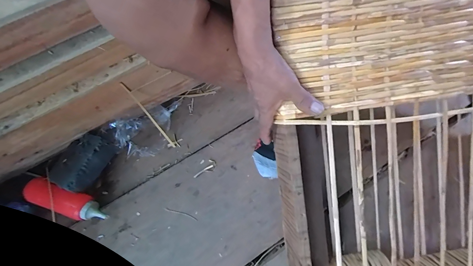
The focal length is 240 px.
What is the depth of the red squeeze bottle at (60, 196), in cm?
48.8
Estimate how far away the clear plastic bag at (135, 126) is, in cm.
54.2
